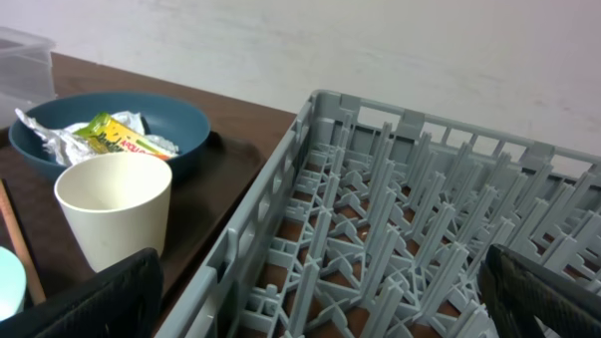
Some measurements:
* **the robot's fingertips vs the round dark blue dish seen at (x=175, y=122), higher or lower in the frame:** lower
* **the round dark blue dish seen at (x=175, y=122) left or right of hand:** left
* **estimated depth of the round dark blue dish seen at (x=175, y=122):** 18.2 in
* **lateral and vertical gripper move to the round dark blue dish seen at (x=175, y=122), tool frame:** left by 8.0 in, then down by 3.0 in
